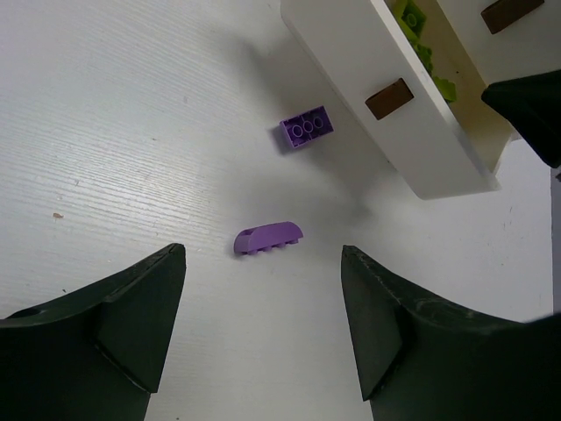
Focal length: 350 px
The camera sees the studded block at pixel (306, 127) at a depth of 38 cm.
Between the spot at pixel (31, 116) and the spot at pixel (76, 353), the one more in the foreground is the spot at pixel (76, 353).
The depth at the spot at pixel (146, 203) is 30 cm.
The spot at pixel (371, 323) appears at a camera distance of 10 cm.
From the lens, the spot at pixel (493, 114) is about 35 cm away.
Seen from the camera, the spot at pixel (408, 392) lies at a depth of 8 cm.
The depth at the spot at pixel (379, 212) is 45 cm.
